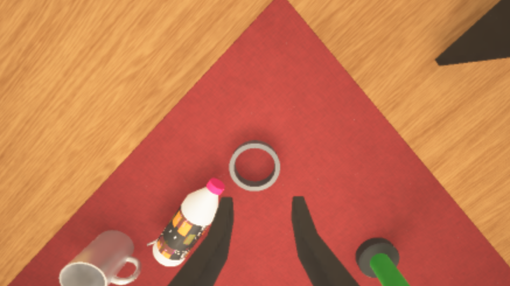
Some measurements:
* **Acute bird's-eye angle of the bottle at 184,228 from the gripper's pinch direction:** 55 degrees
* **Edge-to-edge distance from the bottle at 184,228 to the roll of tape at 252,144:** 0.8 inches
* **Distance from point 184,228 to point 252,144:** 7.2 inches
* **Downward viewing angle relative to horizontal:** 75 degrees
